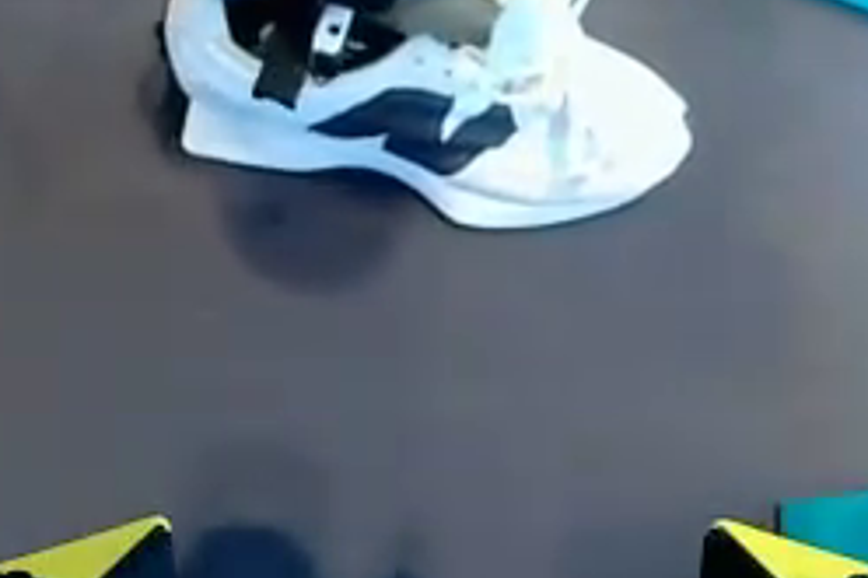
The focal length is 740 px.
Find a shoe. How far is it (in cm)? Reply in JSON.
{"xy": [470, 96], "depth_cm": 34.1}
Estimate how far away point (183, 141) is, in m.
0.377
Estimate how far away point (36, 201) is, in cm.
35.8
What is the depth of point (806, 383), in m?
0.432
